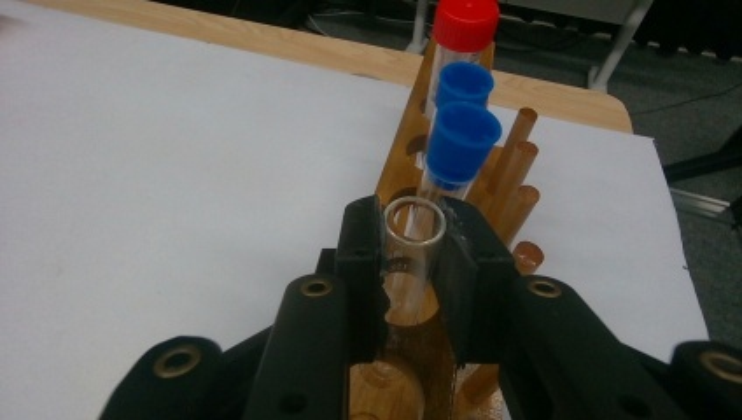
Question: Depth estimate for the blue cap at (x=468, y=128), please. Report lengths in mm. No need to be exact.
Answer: Roughly 77 mm from the viewpoint.

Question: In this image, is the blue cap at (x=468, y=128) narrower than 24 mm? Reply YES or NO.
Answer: YES.

